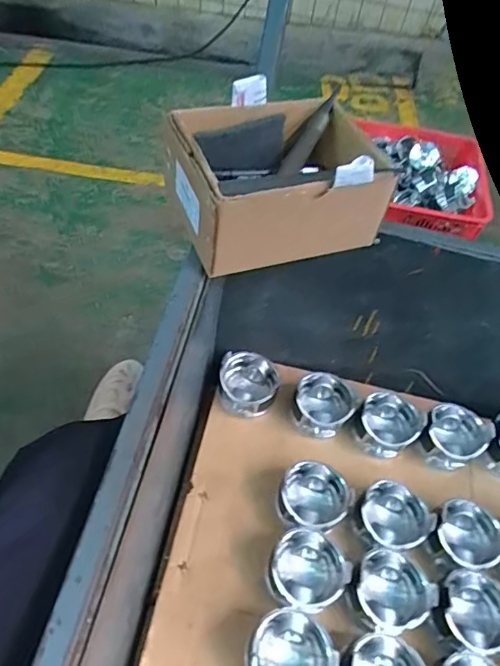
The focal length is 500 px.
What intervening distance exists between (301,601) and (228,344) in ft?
1.189

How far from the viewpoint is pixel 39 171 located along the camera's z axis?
1.672 meters

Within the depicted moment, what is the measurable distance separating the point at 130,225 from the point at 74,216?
0.576 feet

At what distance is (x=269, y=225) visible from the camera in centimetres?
46.3

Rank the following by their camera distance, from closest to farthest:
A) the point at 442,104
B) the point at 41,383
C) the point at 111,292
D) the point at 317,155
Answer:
the point at 317,155, the point at 41,383, the point at 111,292, the point at 442,104

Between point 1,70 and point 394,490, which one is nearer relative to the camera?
point 394,490

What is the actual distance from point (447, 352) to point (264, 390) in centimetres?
27.5

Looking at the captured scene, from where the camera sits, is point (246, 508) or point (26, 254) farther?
point (26, 254)

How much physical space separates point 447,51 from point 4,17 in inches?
71.03

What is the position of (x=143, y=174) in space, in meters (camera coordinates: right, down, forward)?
(-0.365, -0.544, 1.705)

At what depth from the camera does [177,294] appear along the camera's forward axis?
47.4 centimetres

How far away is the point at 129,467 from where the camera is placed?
0.365m

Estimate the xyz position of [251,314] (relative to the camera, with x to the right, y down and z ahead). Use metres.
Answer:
(0.001, -0.026, 0.715)

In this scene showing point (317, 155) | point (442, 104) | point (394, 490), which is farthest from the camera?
point (442, 104)

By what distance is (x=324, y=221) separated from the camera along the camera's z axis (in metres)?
0.484

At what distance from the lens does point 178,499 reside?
0.664 m

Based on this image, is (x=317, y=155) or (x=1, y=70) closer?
(x=317, y=155)

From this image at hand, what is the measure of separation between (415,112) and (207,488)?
1932 millimetres

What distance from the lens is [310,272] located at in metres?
0.633

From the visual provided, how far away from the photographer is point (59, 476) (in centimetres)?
39.8

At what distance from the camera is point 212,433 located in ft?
2.358

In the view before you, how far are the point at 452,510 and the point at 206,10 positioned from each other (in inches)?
83.43

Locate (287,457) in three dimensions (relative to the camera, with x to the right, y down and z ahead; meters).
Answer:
(0.053, 0.176, 0.701)
